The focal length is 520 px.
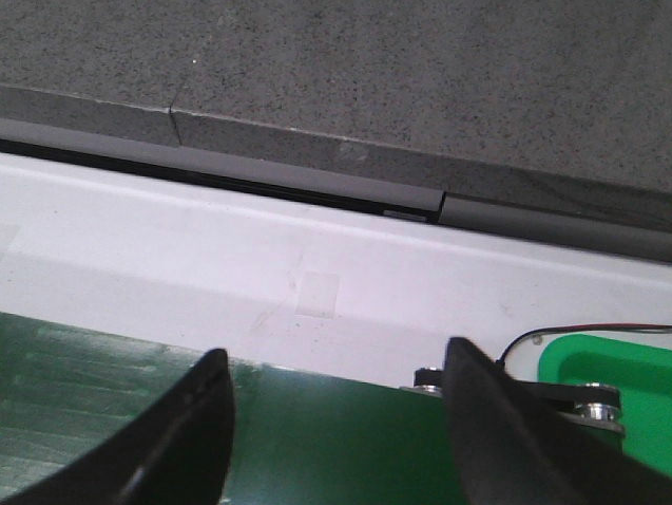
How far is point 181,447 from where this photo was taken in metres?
0.08

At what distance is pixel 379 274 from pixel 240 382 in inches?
6.60

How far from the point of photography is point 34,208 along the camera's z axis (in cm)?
45.7

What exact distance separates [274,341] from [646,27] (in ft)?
1.43

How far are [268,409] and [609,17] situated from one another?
0.46 m

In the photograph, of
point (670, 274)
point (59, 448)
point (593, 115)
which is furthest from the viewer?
point (670, 274)

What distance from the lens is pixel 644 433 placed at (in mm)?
365

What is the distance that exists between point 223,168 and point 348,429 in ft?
0.88

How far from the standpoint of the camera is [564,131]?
0.40 m

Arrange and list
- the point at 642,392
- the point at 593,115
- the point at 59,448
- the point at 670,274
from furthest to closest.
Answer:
the point at 670,274 > the point at 593,115 > the point at 642,392 > the point at 59,448

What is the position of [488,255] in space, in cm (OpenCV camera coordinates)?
(13.1, 0.2, 44.8)

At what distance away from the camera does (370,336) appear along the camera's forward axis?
40.2cm

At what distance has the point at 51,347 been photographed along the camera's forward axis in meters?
0.32

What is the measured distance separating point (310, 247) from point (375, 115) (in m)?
0.12

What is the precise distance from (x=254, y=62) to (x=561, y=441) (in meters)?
0.41

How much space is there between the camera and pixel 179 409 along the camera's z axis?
86mm

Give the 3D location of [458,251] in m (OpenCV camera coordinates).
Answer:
(0.106, -0.001, 0.449)

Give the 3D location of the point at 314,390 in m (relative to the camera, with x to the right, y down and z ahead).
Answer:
(-0.012, 0.081, 0.307)

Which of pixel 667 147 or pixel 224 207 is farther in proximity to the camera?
pixel 224 207

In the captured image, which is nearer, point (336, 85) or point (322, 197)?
point (336, 85)

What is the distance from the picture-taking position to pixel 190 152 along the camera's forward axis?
45.5cm

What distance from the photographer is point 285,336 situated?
400mm

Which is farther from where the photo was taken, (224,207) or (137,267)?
(224,207)
